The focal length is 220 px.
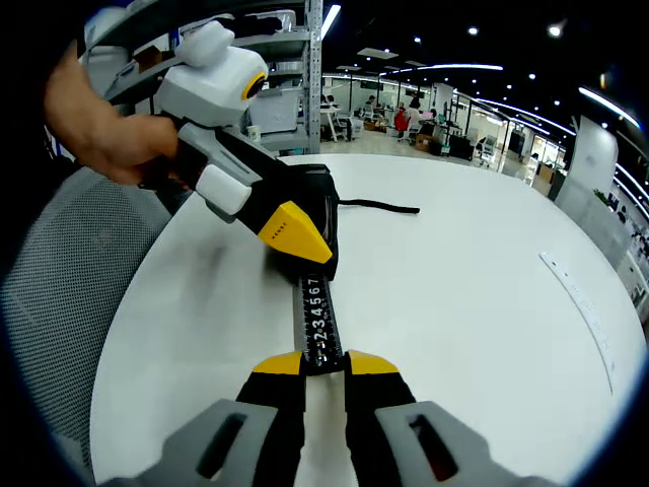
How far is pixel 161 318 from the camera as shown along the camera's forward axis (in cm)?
14.5

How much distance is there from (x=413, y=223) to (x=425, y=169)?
0.943 ft

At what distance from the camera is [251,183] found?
0.12 metres

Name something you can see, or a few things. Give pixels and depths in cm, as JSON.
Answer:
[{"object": "case", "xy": [321, 195], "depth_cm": 15.7}]

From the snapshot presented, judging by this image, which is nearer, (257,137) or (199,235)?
(199,235)

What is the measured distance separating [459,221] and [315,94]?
2.732 ft

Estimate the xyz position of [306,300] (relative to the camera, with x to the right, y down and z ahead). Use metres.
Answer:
(-0.015, 0.035, 0.152)

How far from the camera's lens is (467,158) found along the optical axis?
387.4 centimetres

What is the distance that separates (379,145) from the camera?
3889mm

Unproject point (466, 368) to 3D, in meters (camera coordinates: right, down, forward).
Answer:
(0.105, 0.089, 0.120)

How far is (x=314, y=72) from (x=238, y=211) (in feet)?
3.02

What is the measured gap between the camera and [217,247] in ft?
0.73

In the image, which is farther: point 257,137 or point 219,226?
point 257,137

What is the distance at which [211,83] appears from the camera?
84 millimetres

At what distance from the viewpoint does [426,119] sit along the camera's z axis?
13.144 ft

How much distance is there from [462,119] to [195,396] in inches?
245.32

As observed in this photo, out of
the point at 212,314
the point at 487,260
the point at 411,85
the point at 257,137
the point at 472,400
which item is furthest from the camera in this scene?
the point at 411,85

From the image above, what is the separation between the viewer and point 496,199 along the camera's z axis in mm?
377
